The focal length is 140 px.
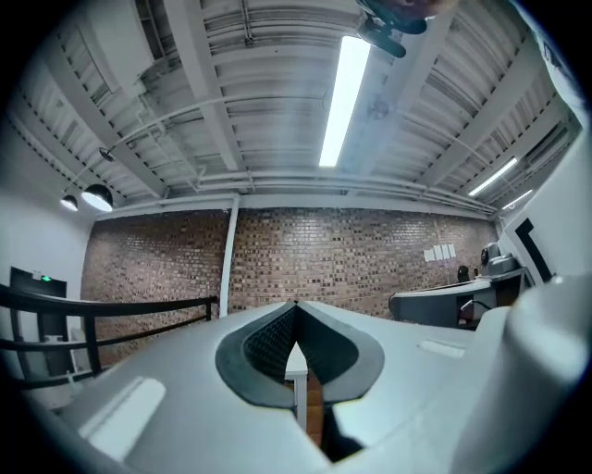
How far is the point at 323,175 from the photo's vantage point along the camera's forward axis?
184.0 centimetres

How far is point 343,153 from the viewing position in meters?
1.898

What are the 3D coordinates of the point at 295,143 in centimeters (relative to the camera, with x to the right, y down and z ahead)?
(-2.4, -127.1, 177.4)

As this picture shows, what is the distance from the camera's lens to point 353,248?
6.797 feet

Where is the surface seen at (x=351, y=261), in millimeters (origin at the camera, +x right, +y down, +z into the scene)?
(824, 417, 2001)

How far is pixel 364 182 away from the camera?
6.711 ft

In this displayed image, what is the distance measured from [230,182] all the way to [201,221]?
0.871 metres

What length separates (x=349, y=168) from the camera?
7.195 feet

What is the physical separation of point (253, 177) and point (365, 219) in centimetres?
196.1

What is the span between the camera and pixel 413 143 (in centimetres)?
154.5

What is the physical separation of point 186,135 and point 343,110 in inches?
79.15

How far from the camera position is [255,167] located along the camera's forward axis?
7.116 feet

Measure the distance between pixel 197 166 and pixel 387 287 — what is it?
3.557 m

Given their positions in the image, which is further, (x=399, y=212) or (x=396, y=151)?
(x=399, y=212)

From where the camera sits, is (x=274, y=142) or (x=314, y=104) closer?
(x=314, y=104)

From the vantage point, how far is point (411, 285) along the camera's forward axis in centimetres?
188.0

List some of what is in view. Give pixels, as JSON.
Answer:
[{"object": "table", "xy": [294, 365]}]

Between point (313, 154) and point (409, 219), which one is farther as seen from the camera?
point (409, 219)
